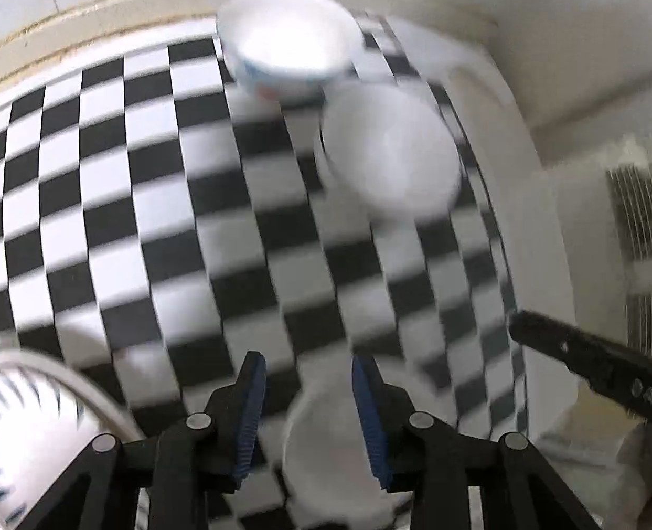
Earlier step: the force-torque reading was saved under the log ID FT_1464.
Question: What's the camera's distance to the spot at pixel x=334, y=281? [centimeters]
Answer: 23.7 cm

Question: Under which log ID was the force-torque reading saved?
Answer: The force-torque reading was saved under the log ID FT_1464.

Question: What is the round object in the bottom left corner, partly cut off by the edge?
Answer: A patterned plate or dish

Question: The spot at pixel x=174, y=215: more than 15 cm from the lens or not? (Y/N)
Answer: Y

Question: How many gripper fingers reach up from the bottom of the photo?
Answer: Two

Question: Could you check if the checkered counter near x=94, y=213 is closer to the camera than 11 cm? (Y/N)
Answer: N

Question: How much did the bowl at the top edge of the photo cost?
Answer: Can't tell from the photo

